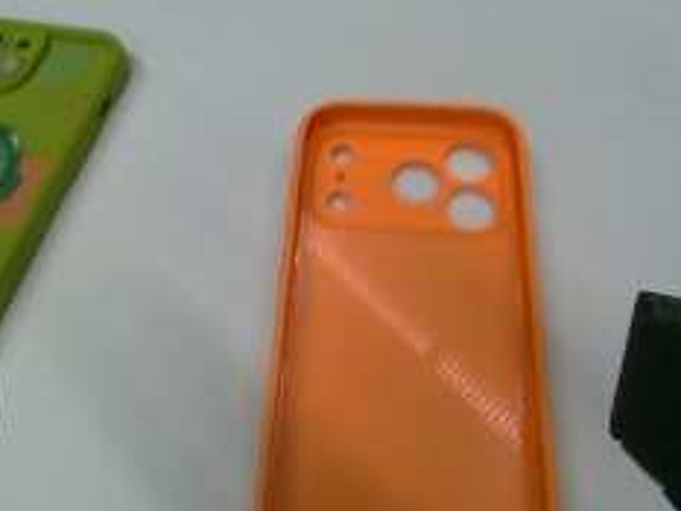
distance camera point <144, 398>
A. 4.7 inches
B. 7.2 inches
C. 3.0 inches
B
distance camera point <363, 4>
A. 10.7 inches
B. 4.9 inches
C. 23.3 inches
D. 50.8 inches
A
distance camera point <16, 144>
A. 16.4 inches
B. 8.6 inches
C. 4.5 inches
B
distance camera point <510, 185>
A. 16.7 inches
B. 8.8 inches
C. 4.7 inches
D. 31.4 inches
B
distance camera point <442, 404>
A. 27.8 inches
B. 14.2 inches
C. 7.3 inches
C
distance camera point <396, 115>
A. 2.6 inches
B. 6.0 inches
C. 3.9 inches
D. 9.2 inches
D
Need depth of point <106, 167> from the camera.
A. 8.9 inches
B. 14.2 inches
A
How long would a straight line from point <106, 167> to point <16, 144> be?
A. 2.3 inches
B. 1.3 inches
B
